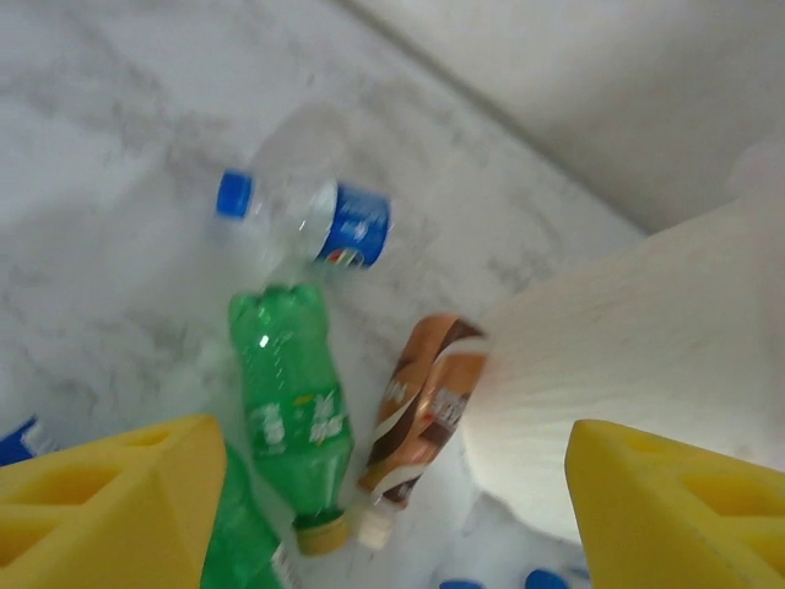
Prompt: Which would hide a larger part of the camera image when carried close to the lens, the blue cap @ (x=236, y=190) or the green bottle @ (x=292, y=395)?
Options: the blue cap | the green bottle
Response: the green bottle

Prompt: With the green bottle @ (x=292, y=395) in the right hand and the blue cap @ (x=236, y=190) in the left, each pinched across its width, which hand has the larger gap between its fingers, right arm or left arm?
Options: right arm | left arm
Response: right arm

